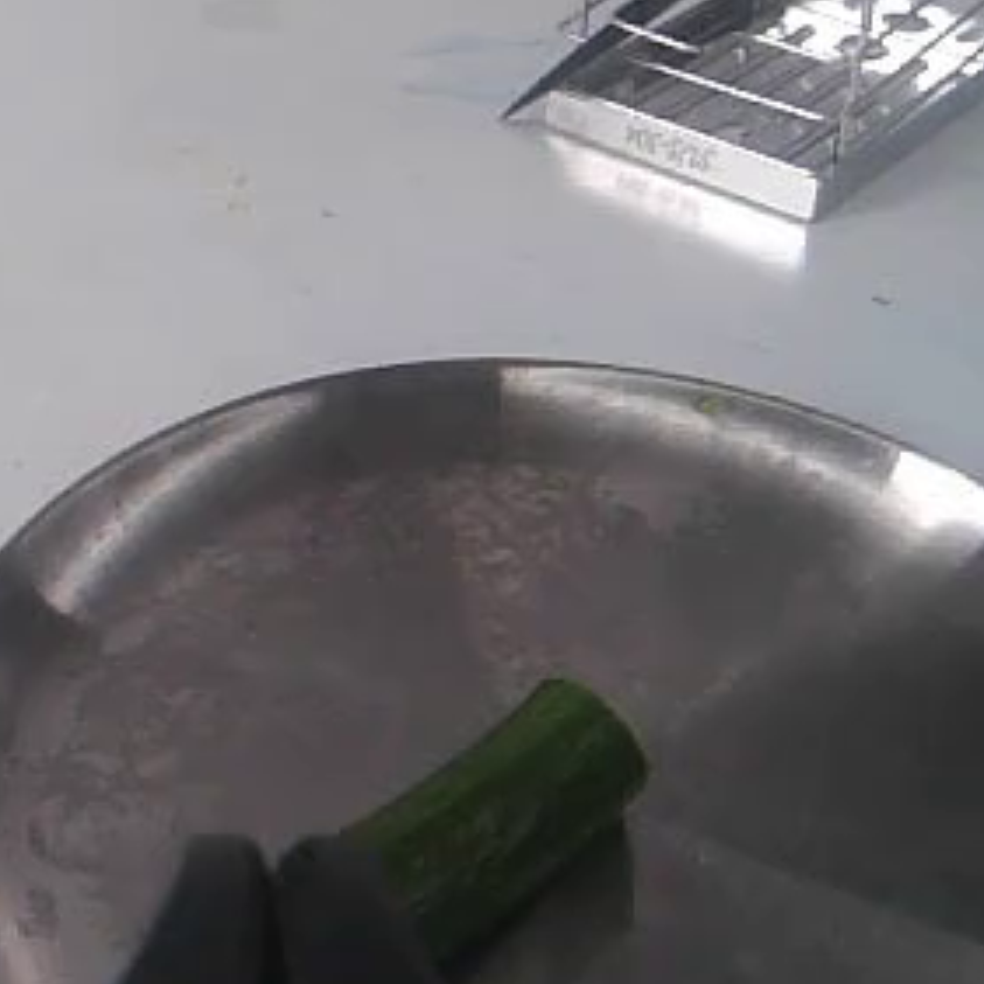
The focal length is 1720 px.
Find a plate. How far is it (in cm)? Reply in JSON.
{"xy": [884, 758], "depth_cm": 33.6}
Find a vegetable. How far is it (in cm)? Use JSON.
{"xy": [506, 814], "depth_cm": 30.2}
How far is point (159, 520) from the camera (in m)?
0.378
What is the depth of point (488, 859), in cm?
29.8
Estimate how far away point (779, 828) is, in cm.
32.2
